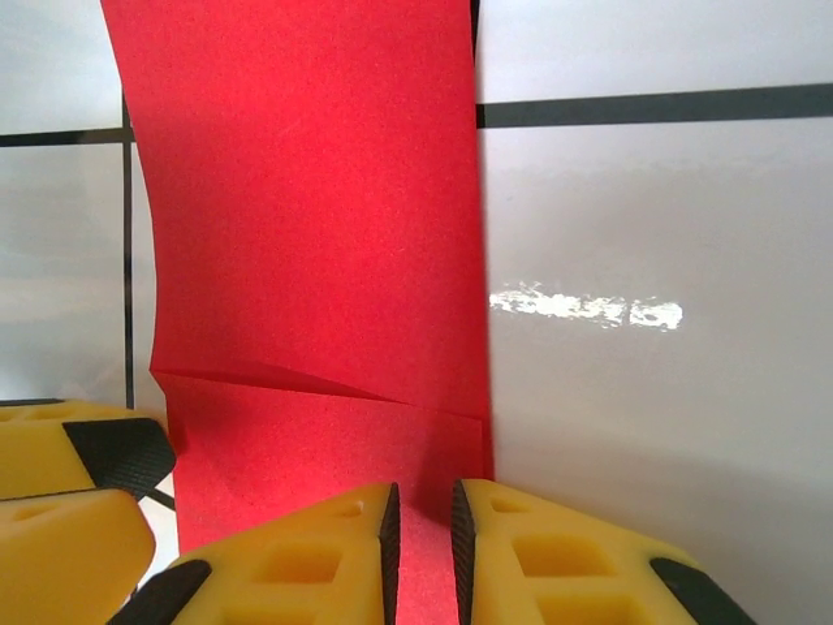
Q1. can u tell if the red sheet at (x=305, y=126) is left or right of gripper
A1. left

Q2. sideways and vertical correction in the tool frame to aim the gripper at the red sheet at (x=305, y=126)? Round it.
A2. left 2 centimeters, up 6 centimeters

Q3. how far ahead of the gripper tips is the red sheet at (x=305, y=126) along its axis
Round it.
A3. 4 centimeters

